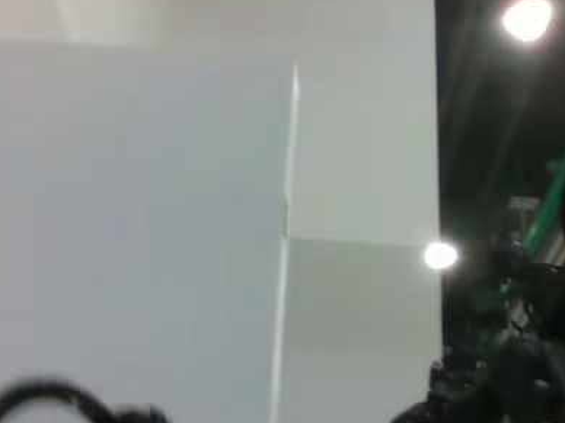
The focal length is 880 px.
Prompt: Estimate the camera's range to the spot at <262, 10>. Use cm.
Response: I'd say 245.3 cm.

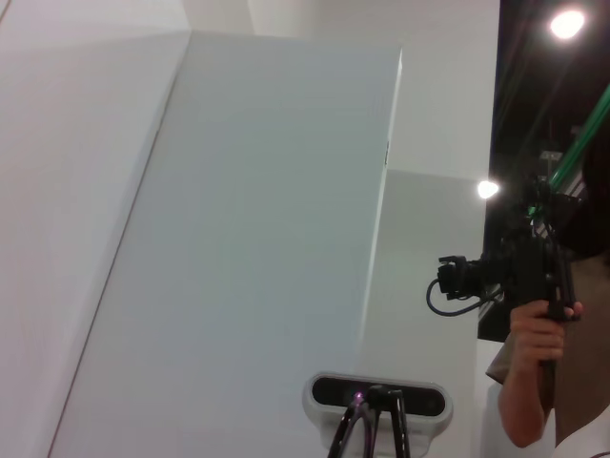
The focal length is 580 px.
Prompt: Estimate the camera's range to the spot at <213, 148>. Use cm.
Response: I'd say 98.0 cm.

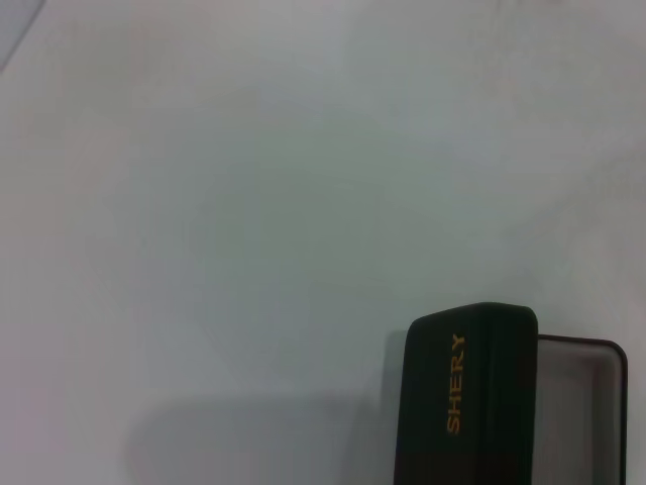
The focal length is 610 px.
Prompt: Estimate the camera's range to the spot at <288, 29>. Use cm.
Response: I'd say 40.9 cm.

